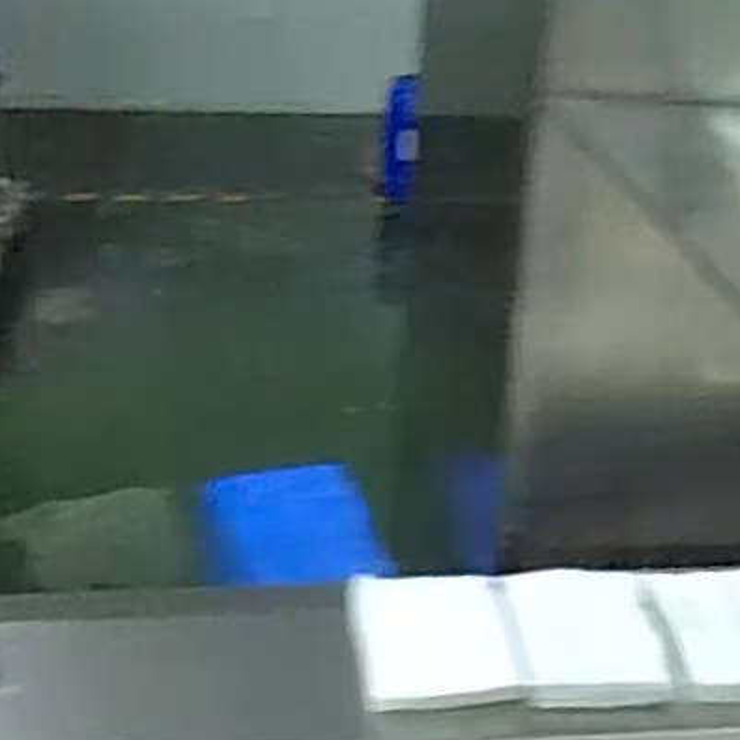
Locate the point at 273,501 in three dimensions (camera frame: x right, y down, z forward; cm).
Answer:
(-8.3, 11.4, 104.7)

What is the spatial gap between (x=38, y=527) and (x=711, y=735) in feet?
5.536

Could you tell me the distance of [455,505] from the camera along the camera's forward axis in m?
1.122

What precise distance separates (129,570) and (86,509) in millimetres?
131

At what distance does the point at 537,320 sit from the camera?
2.362 ft

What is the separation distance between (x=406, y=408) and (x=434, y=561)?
0.151m

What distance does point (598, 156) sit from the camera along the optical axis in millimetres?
675

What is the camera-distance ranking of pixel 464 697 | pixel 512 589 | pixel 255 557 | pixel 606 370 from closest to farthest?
pixel 464 697 < pixel 512 589 < pixel 606 370 < pixel 255 557

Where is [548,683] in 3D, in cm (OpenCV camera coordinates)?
(8.6, 14.9, 58.0)

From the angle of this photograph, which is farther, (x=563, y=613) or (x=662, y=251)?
(x=662, y=251)

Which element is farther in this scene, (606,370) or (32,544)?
(32,544)

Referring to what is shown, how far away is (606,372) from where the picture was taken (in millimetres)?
722

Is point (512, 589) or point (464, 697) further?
point (512, 589)

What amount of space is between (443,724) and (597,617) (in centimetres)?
9.9

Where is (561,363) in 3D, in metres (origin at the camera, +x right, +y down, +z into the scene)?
(0.117, -0.004, 0.727)

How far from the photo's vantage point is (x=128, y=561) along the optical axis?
210.5cm

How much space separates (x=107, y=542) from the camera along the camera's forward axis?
6.917 ft

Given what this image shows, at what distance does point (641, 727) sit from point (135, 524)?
1.624 metres

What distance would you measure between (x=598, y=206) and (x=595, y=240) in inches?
0.80

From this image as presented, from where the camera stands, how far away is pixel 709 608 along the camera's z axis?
0.615 meters

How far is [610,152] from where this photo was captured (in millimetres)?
671

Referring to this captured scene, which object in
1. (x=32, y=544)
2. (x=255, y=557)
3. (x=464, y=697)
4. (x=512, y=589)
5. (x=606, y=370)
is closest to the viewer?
(x=464, y=697)

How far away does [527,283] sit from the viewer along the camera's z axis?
0.714 m
